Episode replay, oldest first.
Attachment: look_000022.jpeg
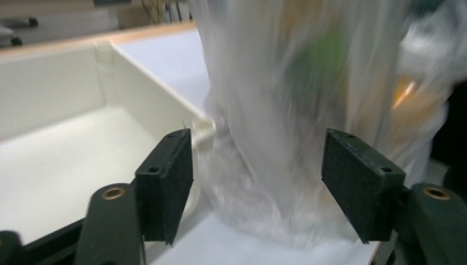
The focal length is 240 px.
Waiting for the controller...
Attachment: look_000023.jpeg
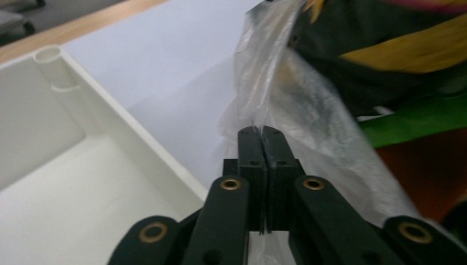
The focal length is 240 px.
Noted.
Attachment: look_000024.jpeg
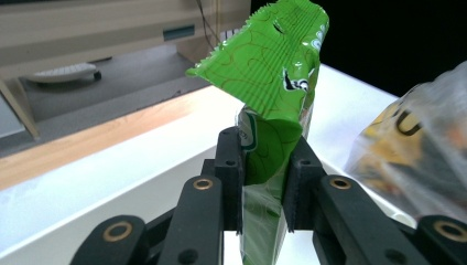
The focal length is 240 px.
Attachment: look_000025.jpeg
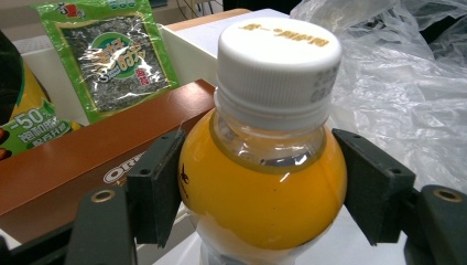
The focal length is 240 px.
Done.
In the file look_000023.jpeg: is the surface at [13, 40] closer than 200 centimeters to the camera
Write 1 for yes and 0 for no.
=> 1
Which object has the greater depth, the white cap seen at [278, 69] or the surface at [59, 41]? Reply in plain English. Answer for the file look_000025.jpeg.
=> That's the surface at [59, 41].
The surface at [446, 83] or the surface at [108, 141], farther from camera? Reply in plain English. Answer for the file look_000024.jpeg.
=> The surface at [108, 141], it's more distant.
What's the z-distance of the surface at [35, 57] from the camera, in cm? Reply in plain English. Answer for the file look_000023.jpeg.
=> Maybe 16.0 centimeters.
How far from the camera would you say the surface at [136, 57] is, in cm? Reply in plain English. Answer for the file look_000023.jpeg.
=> Roughly 28.8 centimeters.
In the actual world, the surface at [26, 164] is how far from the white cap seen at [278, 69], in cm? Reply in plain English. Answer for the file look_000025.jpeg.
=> Around 19.2 centimeters, point to point.
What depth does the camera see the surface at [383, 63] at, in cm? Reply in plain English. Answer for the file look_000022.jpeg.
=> That's 12.3 centimeters.
